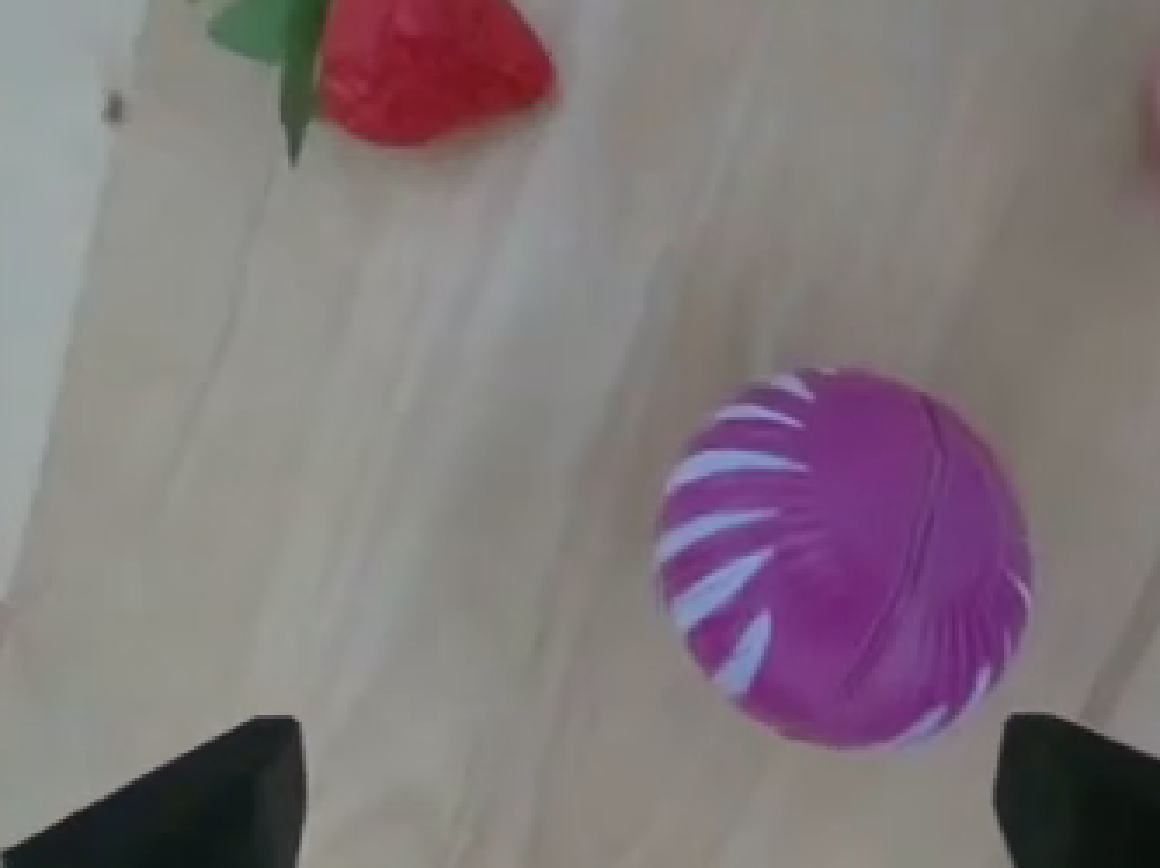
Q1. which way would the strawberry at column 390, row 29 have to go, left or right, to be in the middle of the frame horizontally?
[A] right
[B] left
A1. A

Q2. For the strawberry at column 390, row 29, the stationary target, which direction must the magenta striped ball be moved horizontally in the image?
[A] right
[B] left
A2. B

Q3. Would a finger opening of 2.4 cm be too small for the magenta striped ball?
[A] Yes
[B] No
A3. A

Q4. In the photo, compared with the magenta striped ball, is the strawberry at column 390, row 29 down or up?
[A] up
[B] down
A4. A

